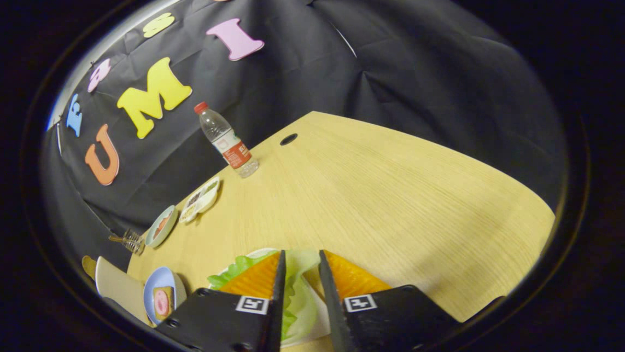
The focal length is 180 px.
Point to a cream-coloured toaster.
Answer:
[115, 286]

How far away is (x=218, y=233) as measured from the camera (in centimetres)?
27.2

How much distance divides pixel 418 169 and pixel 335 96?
715 millimetres

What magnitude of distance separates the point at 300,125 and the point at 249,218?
446 mm

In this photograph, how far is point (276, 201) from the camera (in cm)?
27.8

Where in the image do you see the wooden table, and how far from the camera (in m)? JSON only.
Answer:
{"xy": [389, 203], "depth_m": 0.177}

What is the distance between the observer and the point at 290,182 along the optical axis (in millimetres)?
308

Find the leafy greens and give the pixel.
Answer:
(297, 288)

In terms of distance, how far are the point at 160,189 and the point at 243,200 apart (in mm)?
685

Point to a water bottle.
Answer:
(227, 143)

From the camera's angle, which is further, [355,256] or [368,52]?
[368,52]

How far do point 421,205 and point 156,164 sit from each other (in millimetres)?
962

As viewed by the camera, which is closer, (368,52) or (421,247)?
(421,247)

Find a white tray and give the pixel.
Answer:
[319, 324]

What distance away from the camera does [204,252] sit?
0.241 metres

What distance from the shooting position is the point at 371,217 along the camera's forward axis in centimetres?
17.4

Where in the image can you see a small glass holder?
(129, 241)

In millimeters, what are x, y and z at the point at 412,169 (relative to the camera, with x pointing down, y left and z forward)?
(-9, -127, 200)

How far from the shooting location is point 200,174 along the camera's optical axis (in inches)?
27.82

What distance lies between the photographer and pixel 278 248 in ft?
0.633

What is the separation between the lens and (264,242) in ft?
0.689

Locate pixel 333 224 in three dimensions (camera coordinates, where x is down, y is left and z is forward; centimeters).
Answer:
(6.2, -2.4, 19.0)

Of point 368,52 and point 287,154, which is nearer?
point 287,154
